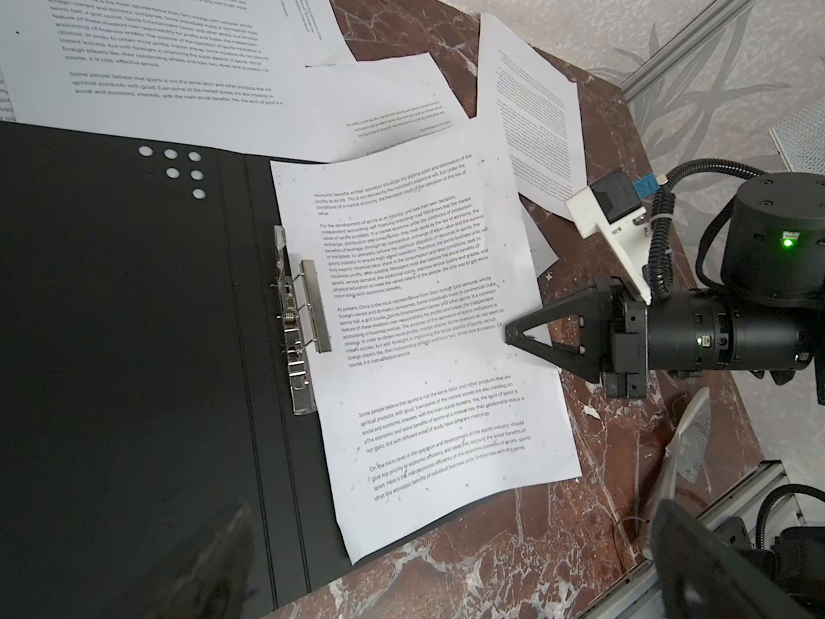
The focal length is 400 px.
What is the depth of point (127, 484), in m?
0.226
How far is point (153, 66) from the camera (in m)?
0.311
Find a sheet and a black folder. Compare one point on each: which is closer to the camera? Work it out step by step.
Sheet: at (444, 419), depth ≈ 34.8 cm
Black folder: at (84, 386), depth ≈ 22.8 cm
Depths: 22.8 < 34.8
Closer: black folder
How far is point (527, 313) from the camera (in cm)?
34.2
